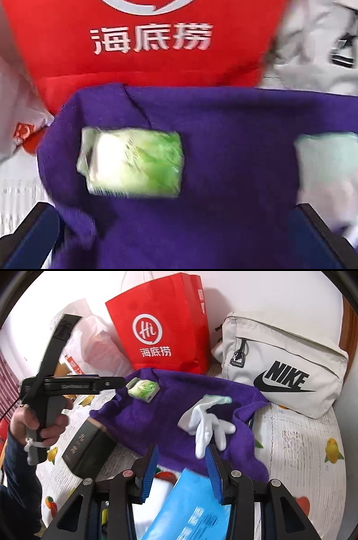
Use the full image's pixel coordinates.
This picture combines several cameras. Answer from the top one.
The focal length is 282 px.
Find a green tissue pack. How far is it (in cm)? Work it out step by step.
Position in the image: (131, 168)
Endpoints: (77, 159), (182, 166)
Size in the image = √((182 - 77)² + (166 - 159)²) = 105 px
Physical size ≈ 8.5 cm
Distance = focal length · physical size / size in the image = 282 · 8.5 / 105 = 22.8 cm
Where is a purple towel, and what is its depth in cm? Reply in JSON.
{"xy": [201, 242], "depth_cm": 21.3}
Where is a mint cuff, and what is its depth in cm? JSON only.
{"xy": [333, 153], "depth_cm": 23.1}
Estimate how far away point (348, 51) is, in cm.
25.4
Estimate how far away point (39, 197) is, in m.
0.226
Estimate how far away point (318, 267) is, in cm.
7.8
